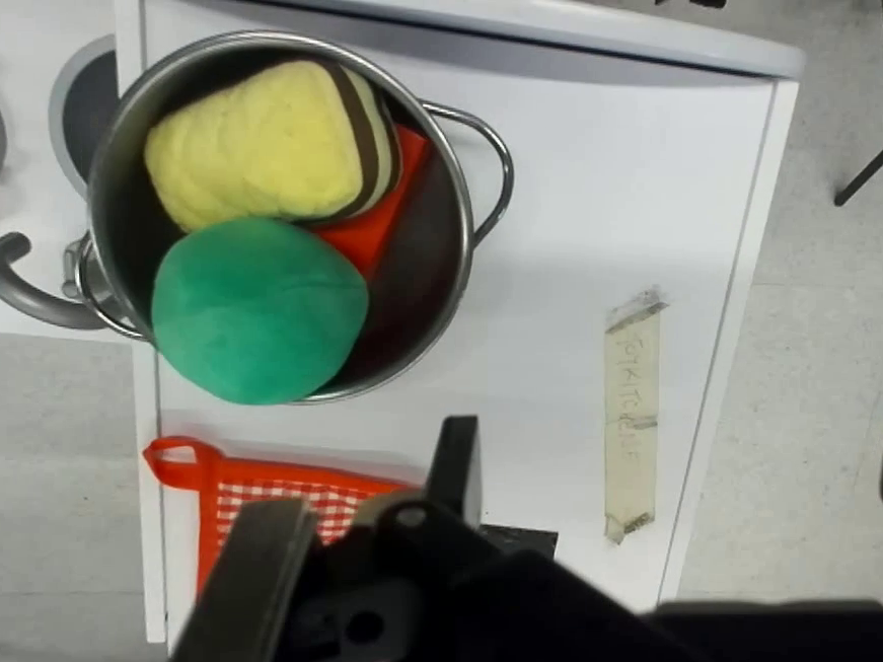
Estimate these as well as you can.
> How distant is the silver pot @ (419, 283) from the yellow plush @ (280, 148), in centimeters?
7.5 cm
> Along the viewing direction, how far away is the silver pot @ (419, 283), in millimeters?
283 mm
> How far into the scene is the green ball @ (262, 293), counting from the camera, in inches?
8.7 in
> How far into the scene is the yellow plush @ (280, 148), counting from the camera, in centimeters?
22.5 cm
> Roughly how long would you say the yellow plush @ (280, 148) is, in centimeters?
8.1 cm
